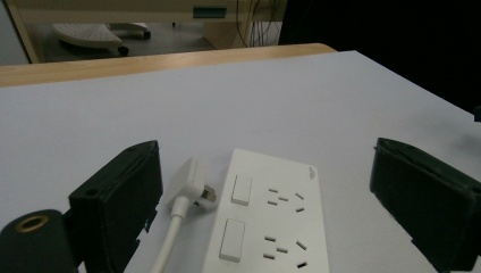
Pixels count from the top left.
Q: Which way, right or left, should the view swing so the shot moves off the white plug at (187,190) and onto the power strip?
(A) left
(B) right
A: (B)
Q: Would pushing the white plug away from the power strip send it rightward in this image?
(A) yes
(B) no
A: (B)
Q: Turn the image upside down: which of the white plug or the switch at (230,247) would now appear lower?
(A) the switch
(B) the white plug
A: (B)
